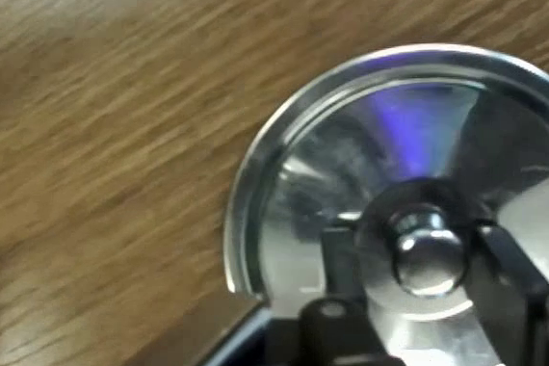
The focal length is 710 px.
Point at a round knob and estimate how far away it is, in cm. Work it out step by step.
Pixel: (428, 246)
Edge pixels: (424, 210), (433, 297)
Size in the image = sqrt((433 - 424)**2 + (297 - 210)**2) = 87 px
True size ~ 2.0 cm
Distance = focal length * true size / size in the image = 710 * 2.0 / 87 = 16.3 cm
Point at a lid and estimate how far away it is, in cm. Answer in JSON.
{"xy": [449, 114], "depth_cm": 15.8}
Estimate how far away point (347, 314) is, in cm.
12.4
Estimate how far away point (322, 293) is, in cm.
17.3
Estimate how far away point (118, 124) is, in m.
0.164
